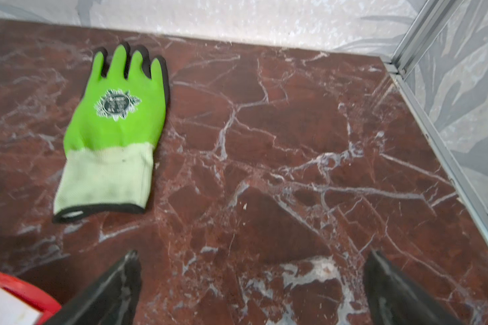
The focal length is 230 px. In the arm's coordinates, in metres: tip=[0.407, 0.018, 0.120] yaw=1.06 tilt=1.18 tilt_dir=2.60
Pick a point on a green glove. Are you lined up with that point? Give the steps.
Green glove: at (115, 104)
Where the gripper would land if lowered straight down: (240, 297)
Error right in the image ≈ -0.154 m
Error up in the image ≈ 0.170 m
Image right, in the arm's axes = (cos(yaw), sin(yaw)) = (cos(1.06), sin(1.06)) = (0.489, 0.872)
Image up, in the arm's axes = (-sin(yaw), cos(yaw)) = (-0.872, 0.489)
Move = error right · image right + error up · image up = -0.154 · (0.489, 0.872) + 0.170 · (-0.872, 0.489) = (-0.224, -0.051) m
Target = tip + move = (0.407, 0.018) + (-0.224, -0.051) = (0.183, -0.033) m
Length of the move = √((-0.224)² + (-0.051)²) = 0.230 m
Lined up (within 0.02 m)? 0.230 ≥ 0.02, so no
